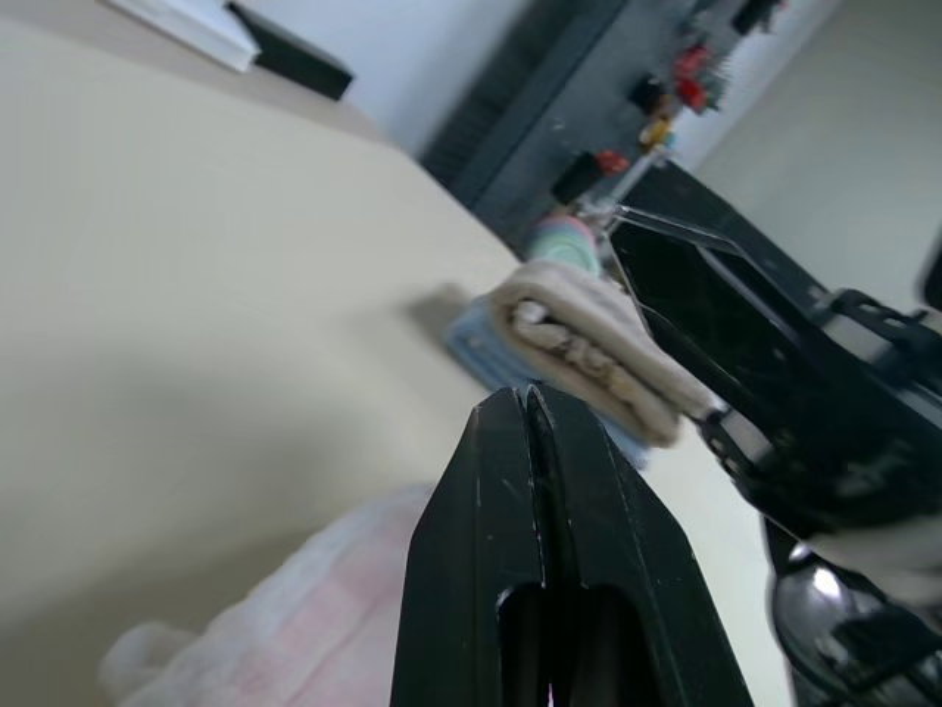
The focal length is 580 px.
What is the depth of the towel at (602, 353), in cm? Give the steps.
True span ≈ 14.3 cm
Edge pixels: (515, 274), (679, 422)
Span in pixels = √((679 − 515)² + (422 − 274)²) = 221 px
Distance = focal length × true span / span in pixels = 580 × 14.3 / 221 = 37.5 cm
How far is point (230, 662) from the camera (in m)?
0.123
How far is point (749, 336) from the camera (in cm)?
14.1
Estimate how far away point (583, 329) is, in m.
0.367
